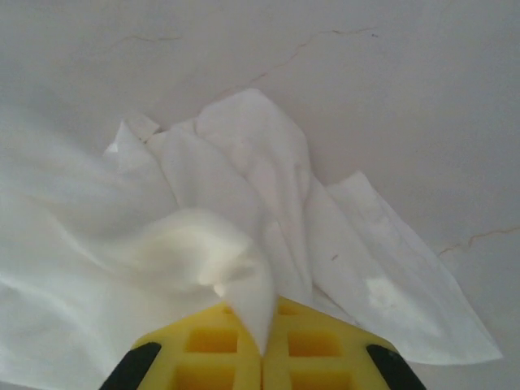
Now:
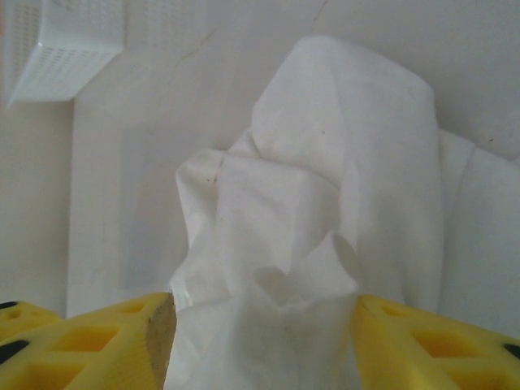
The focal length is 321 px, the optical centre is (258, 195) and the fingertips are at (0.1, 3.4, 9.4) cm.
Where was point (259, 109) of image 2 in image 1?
[208, 111]
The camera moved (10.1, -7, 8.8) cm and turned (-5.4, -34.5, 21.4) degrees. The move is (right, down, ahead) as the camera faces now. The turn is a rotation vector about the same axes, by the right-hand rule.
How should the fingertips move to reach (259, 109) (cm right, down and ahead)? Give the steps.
Match in image 1: (208, 111)
Lens distortion: small
Corrected for the turn = (208, 111) rotated by (5.4, 34.5, -21.4) degrees = (370, 59)
Shift in x = 370 - 259 = 111 px
Pixels from centre = 370 - 258 = 112 px
Depth = (focal length * move right - pixels from centre * move ahead) / shift = (321 * 10.1 - 112 * 8.8) / 111 = (3242.1 - 985.6) / 111 = 2256.5 / 111 = 20.3 cm
Right of the camera = (x - centre x) * depth / focal length = (259 - 258) * 20.3 / 321 = 0.1 cm
Down from the camera = (y - centre y) * depth / focal length = (109 - 195) * 20.3 / 321 = -5.4 cm
From the fingertips = (right, down, depth) - fingertips = (0.1, -5.4, 20.3) - (0.1, 3.4, 9.4) = (0.0, -8.8, 10.9) cm
Between the fingers? no
